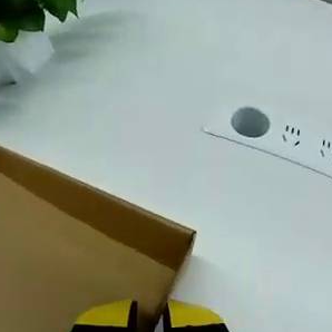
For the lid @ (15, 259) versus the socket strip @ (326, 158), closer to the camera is the lid.
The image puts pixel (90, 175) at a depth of twenty-three centimetres.
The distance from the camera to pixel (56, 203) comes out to twenty centimetres.
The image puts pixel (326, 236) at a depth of sixteen centimetres.
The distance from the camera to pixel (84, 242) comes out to seventeen centimetres.
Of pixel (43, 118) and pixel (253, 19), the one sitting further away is pixel (253, 19).
